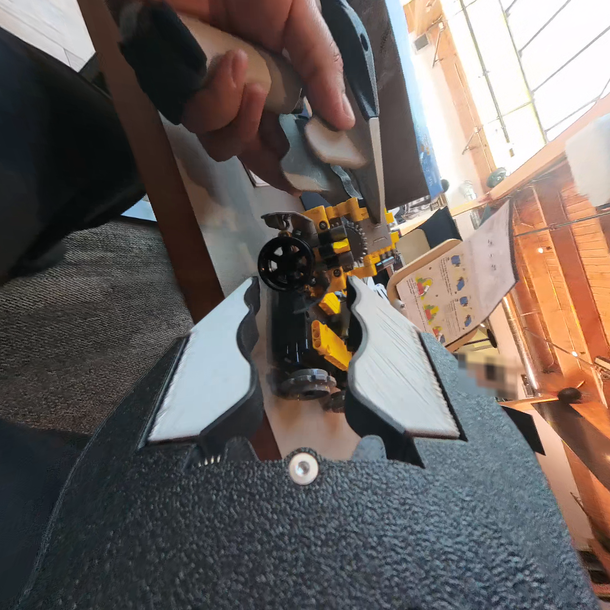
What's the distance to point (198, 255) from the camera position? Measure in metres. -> 0.167 m
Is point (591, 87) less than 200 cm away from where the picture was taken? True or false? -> False
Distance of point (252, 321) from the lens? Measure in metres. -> 0.104 m
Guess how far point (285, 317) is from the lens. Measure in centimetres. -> 20.2 cm
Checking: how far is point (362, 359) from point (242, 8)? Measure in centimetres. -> 17.0 cm
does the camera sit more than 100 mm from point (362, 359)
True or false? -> False
